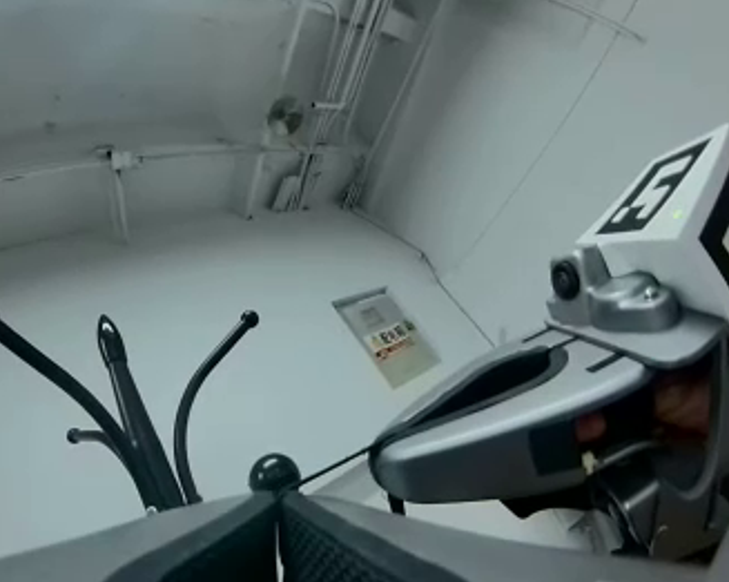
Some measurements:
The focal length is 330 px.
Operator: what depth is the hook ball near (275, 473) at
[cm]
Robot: 12.8 cm from the camera.
